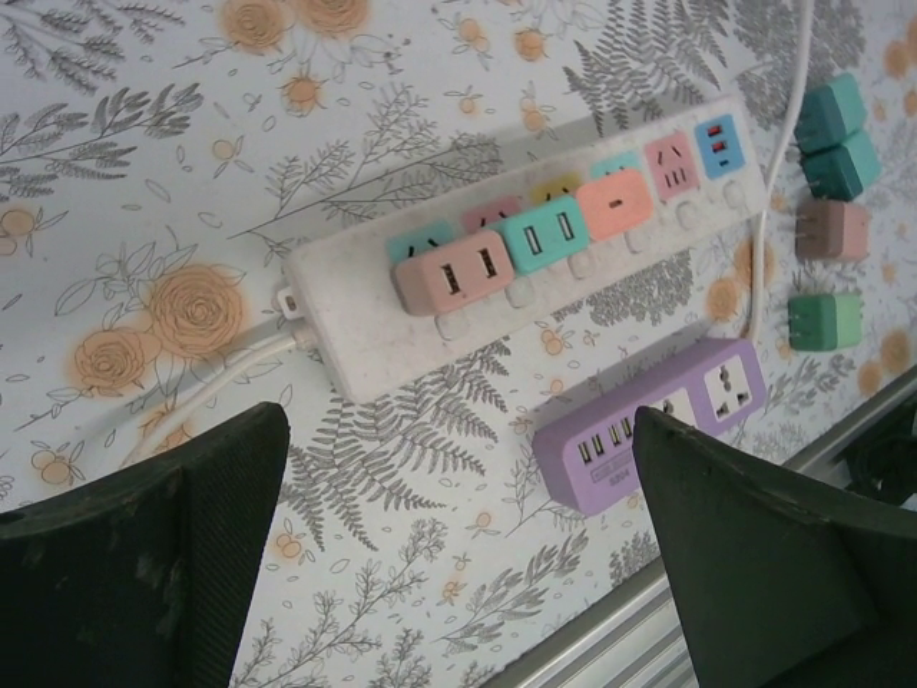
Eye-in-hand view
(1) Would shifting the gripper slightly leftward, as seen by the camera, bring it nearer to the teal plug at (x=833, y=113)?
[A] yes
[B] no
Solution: [B] no
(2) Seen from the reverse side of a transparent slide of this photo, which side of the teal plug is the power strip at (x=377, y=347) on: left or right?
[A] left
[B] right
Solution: [B] right
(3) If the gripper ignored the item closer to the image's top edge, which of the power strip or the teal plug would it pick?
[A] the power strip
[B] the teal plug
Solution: [A] the power strip
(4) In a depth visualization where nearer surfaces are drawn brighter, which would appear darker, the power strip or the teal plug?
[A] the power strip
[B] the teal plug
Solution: [B] the teal plug
